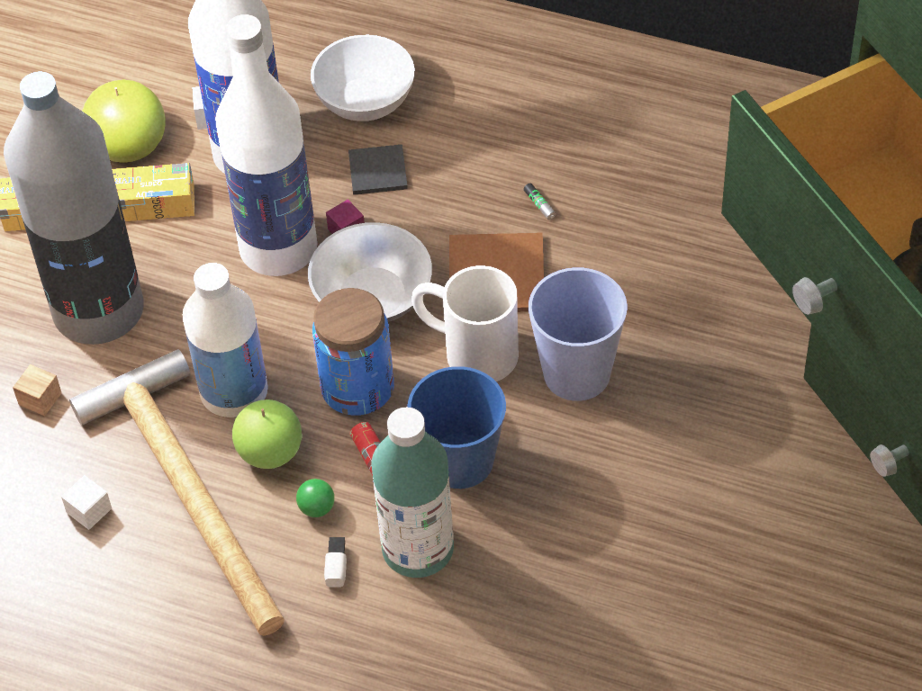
The distance between the camera and the plug at <335, 562> comes out to 2.0 m.
In this image, the depth of the battery at <539, 201> is roughly 2.2 m.
As far as I can tell, the block at <37, 390> is 2.1 m from the camera.
The distance from the camera to the cup at <578, 320> is 2.1 m.
The estimated distance from the cup at <578, 320> to the plug at <335, 562> is 0.3 m.
